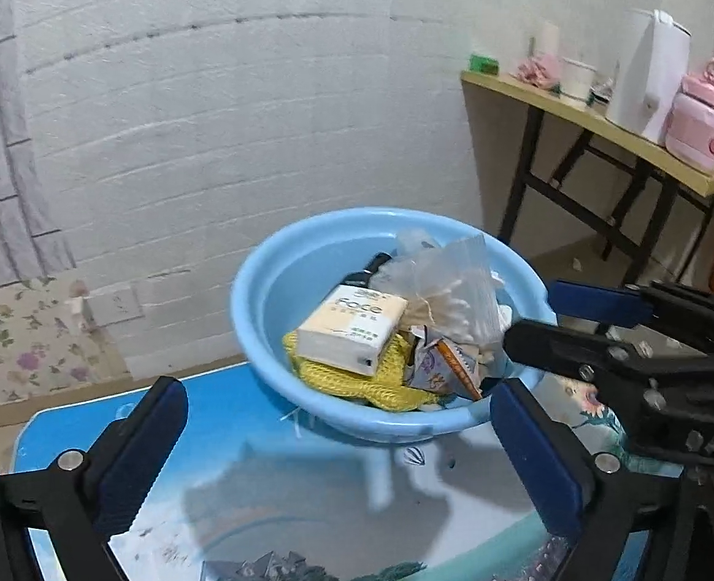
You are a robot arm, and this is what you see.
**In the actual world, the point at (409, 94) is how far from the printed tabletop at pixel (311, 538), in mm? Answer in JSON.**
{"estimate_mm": 779}

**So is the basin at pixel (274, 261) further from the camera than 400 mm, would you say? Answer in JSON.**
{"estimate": false}

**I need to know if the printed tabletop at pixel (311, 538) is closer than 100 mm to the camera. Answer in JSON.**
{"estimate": false}

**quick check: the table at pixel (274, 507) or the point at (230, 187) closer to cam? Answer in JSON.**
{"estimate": "table at pixel (274, 507)"}

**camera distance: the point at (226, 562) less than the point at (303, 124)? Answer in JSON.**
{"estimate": true}

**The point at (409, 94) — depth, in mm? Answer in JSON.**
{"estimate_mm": 715}

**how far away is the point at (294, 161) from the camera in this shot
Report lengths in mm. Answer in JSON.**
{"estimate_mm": 702}

